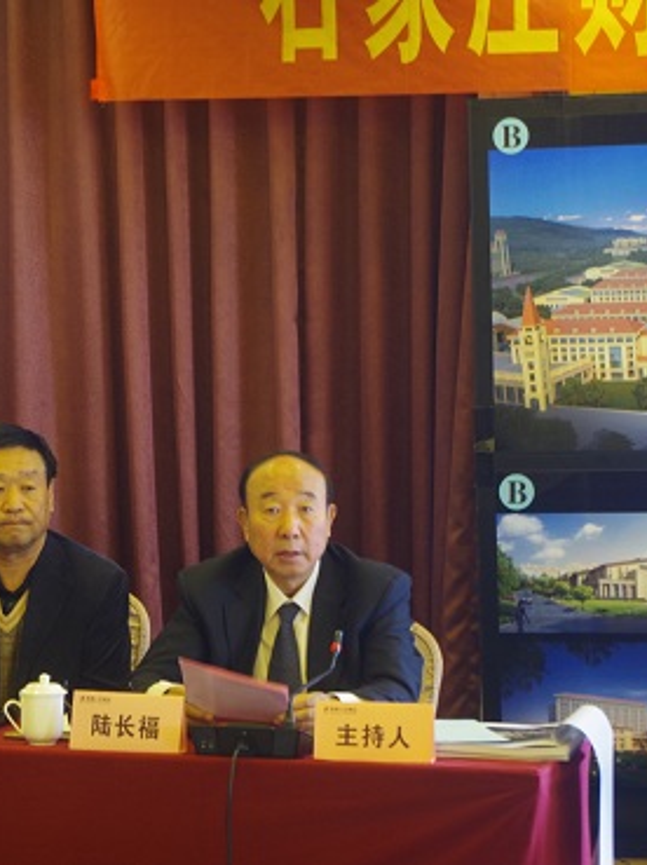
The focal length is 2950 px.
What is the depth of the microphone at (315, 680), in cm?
517.1
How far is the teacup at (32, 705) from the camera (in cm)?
519.2
